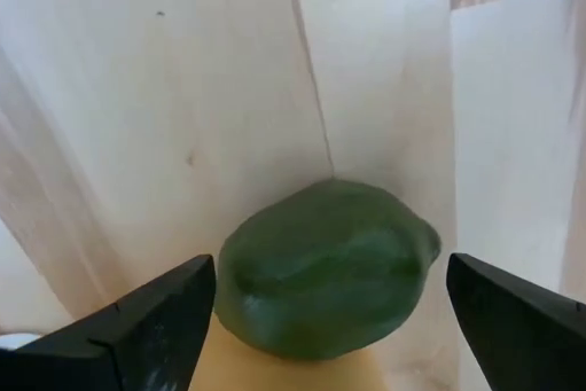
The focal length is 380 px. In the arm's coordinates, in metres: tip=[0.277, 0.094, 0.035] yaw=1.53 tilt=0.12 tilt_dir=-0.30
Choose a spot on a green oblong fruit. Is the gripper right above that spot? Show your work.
Green oblong fruit: pixel (320, 270)
Spot straight below the gripper: (333, 271)
Offset right in the picture ≈ -0.004 m
Offset up in the picture ≈ 0.001 m
Picture right, in the arm's axes = (cos(yaw), sin(yaw)) = (cos(1.53), sin(1.53)) = (0.041, 0.999)
Picture up, in the arm's axes = (-sin(yaw), cos(yaw)) = (-0.999, 0.041)
Move = offset right × picture right + offset up × picture up = -0.004 × (0.041, 0.999) + 0.001 × (-0.999, 0.041) = (-0.001, -0.004) m
New position = tip + move = (0.277, 0.094) + (-0.001, -0.004) = (0.276, 0.090) m
Distance to move = √((-0.001)² + (-0.004)²) = 0.004 m
Lined up (within 0.02 m)? 0.004 < 0.02, so yes
